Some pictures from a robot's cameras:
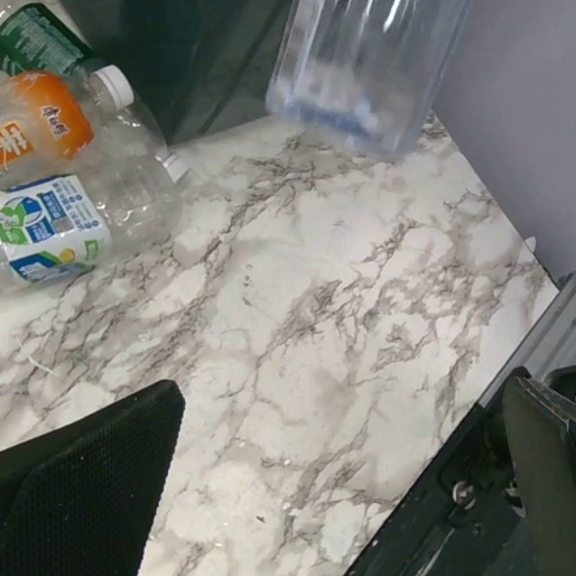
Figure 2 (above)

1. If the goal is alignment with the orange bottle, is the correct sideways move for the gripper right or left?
Left
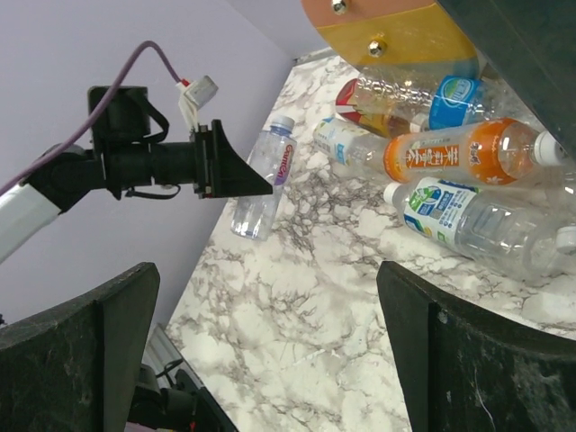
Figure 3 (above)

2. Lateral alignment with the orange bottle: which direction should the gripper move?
Right
